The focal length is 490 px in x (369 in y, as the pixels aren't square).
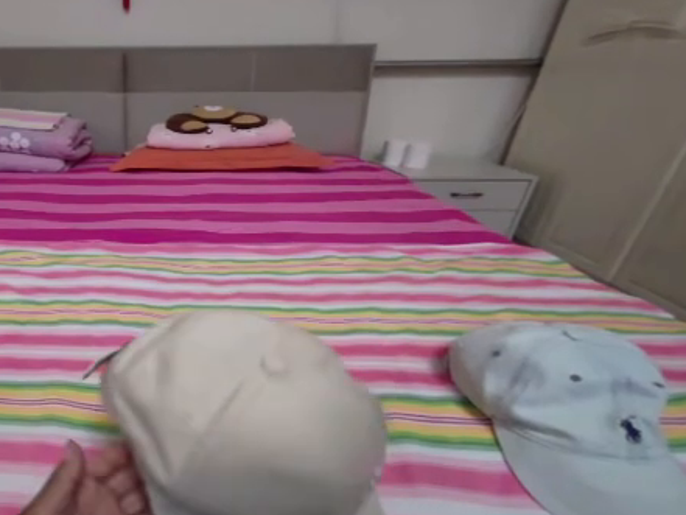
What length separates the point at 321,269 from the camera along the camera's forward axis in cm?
93.2

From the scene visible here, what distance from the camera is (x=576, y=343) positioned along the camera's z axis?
593mm

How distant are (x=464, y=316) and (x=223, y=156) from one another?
1.161m

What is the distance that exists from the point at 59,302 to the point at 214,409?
498 mm

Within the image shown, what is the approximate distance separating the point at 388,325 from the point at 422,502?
0.314 metres

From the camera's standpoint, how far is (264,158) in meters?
1.709

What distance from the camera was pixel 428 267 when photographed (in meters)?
1.010

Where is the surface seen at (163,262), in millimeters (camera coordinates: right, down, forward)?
(-317, 13, 863)

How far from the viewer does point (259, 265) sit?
0.913 metres

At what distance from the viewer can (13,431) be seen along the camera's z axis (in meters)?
0.416

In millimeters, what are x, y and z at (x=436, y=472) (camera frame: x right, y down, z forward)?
(75, 258, 519)

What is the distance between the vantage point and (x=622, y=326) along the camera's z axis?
33.80 inches

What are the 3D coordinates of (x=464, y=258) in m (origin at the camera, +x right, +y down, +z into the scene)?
(0.209, 0.001, 1.087)

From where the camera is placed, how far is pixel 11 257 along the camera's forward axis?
0.761m

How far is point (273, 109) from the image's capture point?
2.075 metres
